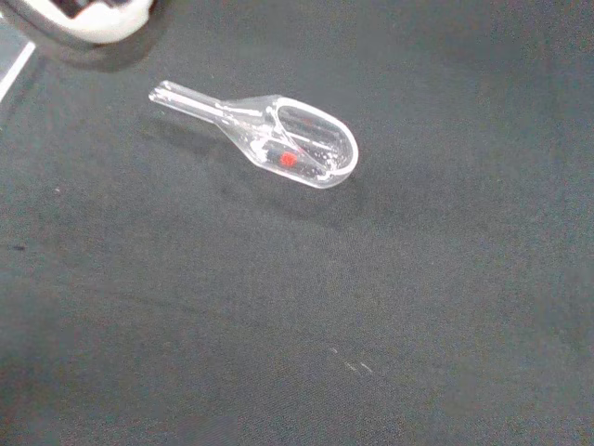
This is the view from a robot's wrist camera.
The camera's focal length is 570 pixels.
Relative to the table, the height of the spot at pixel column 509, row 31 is 0 mm.
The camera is 226 mm above the table.
